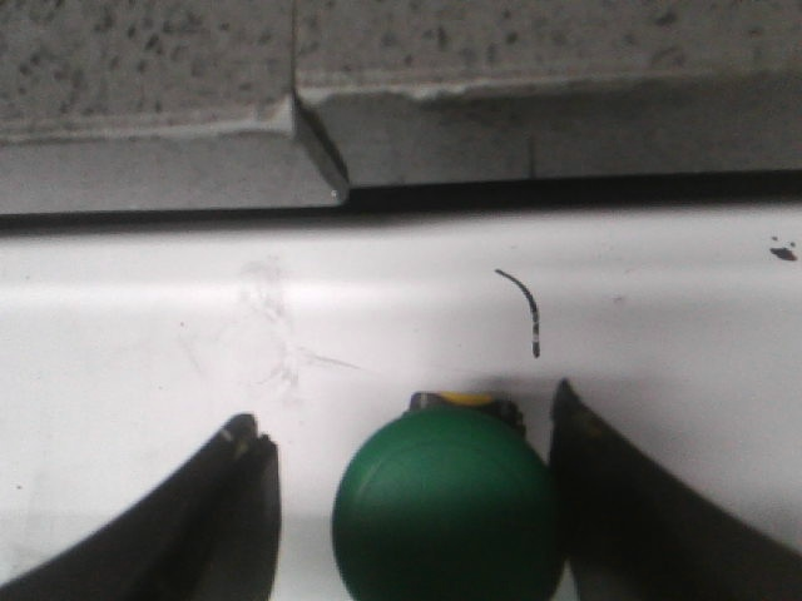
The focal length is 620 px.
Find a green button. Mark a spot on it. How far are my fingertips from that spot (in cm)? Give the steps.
Where the fingertips would meet: at (413, 455), depth ≈ 11.7 cm
Green button: at (446, 501), depth ≈ 9.8 cm
Ahead = object depth - fingertip depth = 9.8 - 11.7 = -1.9 cm
Right of the fingertips ≈ 0.5 cm
Down from the fingertips ≈ 0.2 cm
Total distance = √(ahead² + right² + down²) = √((-1.9)² + 0.5² + 0.2²) = 2.0 cm
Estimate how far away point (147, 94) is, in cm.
9.8
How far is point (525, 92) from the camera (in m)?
0.092
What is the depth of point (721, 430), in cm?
16.6
